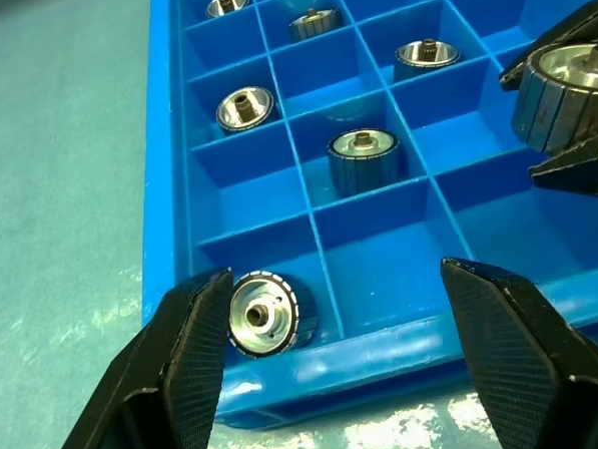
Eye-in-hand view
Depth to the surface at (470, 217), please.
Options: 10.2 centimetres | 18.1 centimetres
18.1 centimetres
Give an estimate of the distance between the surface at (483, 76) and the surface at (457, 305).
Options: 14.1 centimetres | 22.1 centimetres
14.1 centimetres
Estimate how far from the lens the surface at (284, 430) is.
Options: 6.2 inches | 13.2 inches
6.2 inches
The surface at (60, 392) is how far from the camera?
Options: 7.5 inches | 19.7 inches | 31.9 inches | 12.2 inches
7.5 inches
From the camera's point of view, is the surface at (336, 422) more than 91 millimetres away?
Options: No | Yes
Yes
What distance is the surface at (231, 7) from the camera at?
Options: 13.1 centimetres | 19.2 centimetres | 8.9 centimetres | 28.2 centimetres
28.2 centimetres
